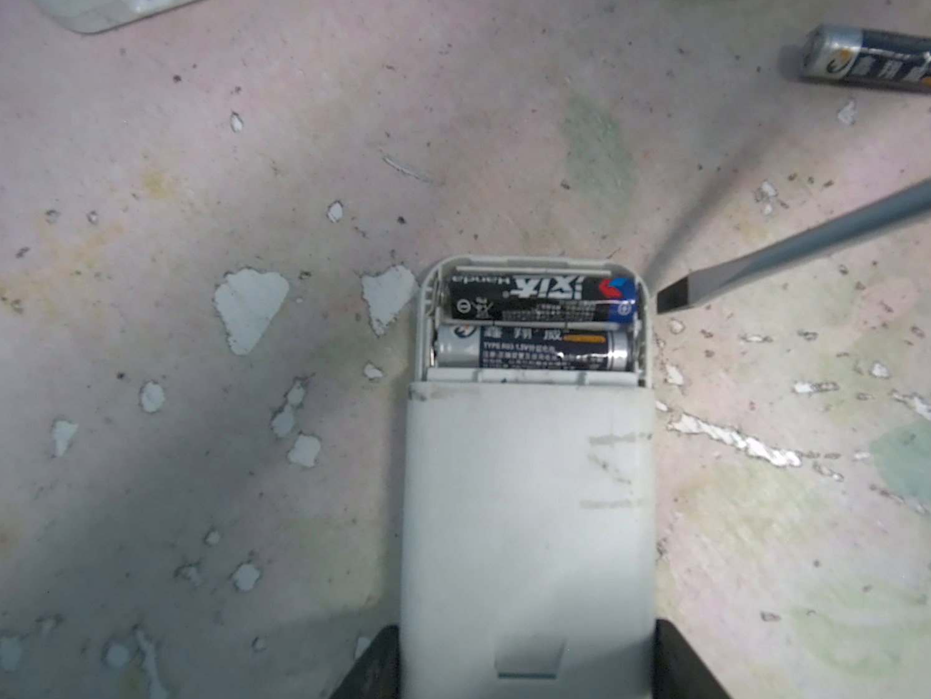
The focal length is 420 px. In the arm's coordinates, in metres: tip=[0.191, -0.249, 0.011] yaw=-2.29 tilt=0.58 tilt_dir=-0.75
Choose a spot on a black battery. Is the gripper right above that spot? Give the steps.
Black battery: pixel (516, 296)
Where the gripper would land: (519, 642)
Error right in the image ≈ -0.001 m
Error up in the image ≈ 0.071 m
Image right, in the arm's axes = (cos(yaw), sin(yaw)) = (cos(-2.29), sin(-2.29)) = (-0.659, -0.752)
Image up, in the arm's axes = (-sin(yaw), cos(yaw)) = (0.752, -0.659)
Move = error right * image right + error up * image up = -0.001 * (-0.659, -0.752) + 0.071 * (0.752, -0.659) = (0.054, -0.046) m
Target = tip + move = (0.191, -0.249) + (0.054, -0.046) = (0.245, -0.295) m
Length of the move = sqrt(0.054^2 + (-0.046)^2) = 0.071 m
Lined up (within 0.02 m)? 0.071 >= 0.02, so no
